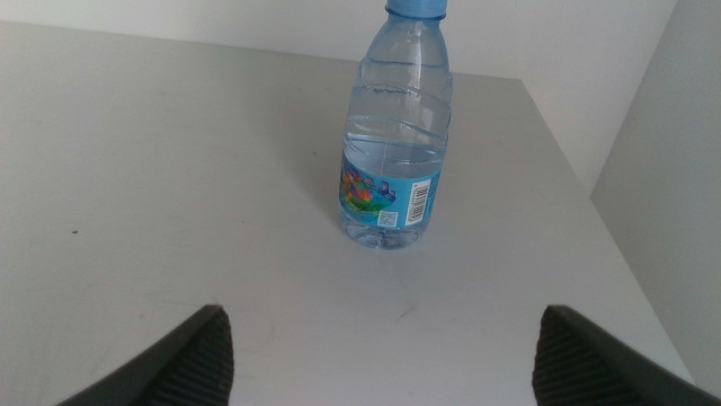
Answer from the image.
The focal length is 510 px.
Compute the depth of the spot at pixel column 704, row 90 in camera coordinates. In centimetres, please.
roughly 50 centimetres

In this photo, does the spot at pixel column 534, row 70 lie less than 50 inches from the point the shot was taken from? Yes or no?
yes

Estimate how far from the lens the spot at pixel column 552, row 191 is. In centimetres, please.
roughly 43 centimetres

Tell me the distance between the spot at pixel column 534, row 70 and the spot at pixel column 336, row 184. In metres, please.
roughly 0.33 metres

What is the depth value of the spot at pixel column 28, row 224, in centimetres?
roughly 33 centimetres

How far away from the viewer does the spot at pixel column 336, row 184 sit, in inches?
roughly 16 inches

